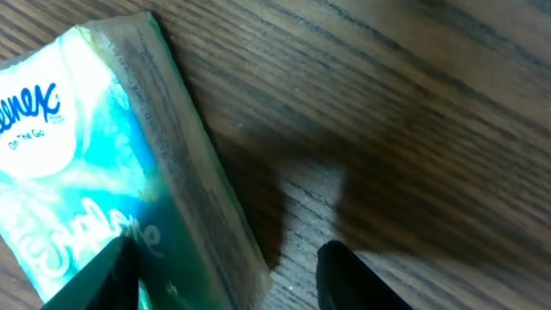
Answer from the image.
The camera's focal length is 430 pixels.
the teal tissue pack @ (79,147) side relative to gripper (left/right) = left
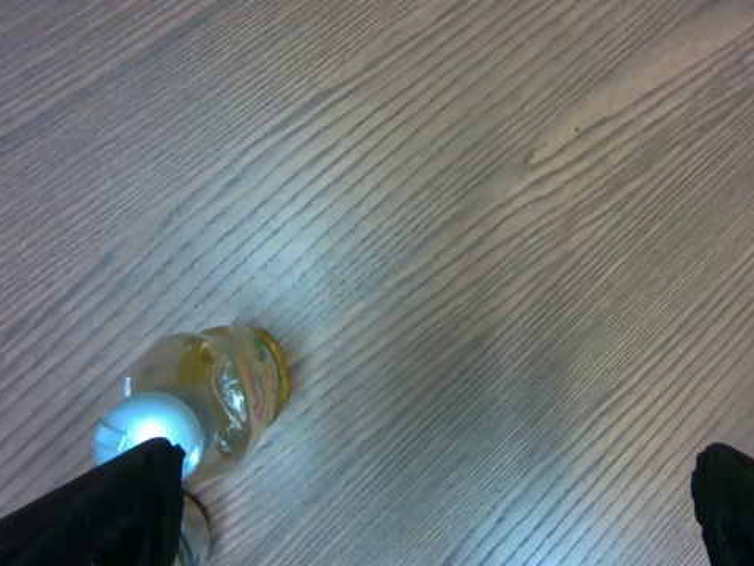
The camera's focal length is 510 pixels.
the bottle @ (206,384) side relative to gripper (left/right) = left
